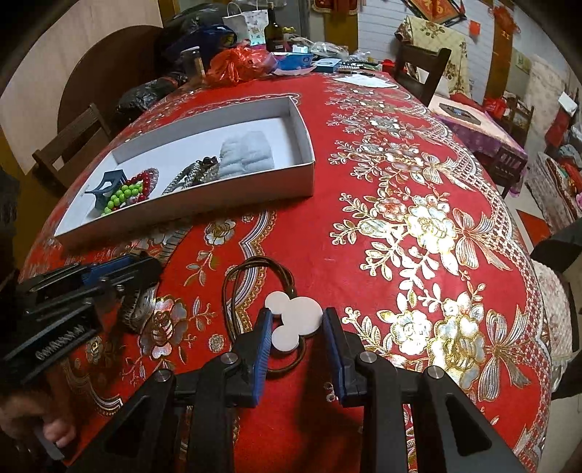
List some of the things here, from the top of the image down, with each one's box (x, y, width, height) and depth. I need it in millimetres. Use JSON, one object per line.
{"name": "white paper sheet", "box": [334, 74, 64, 14], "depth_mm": 464}
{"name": "white cardboard box", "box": [55, 97, 260, 151], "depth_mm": 285}
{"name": "white cotton pad", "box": [241, 131, 33, 39], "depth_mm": 170}
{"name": "white cotton pad", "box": [220, 136, 26, 32], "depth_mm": 178}
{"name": "white cotton pad", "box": [245, 159, 29, 14], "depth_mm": 166}
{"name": "white cotton pad", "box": [219, 161, 26, 18], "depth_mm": 167}
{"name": "white cotton pad", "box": [264, 291, 26, 24], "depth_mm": 132}
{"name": "white cotton pad", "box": [281, 297, 42, 39], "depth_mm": 126}
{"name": "white cotton pad", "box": [271, 325, 28, 28], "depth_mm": 118}

